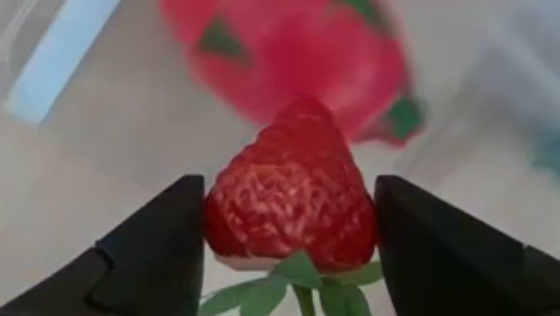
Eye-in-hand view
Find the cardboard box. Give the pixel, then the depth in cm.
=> I'd need a view that shows the cardboard box, and this one doesn't.
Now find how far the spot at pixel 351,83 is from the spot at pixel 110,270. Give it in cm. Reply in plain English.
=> In the real scene, the spot at pixel 110,270 and the spot at pixel 351,83 are separated by 7 cm, point to point.
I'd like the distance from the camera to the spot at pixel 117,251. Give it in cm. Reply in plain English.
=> The estimated depth of the spot at pixel 117,251 from the camera is 7 cm.
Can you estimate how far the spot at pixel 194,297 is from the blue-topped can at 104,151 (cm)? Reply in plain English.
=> I can't spot any blue-topped can.
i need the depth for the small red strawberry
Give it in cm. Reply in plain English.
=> The image puts the small red strawberry at a depth of 10 cm.
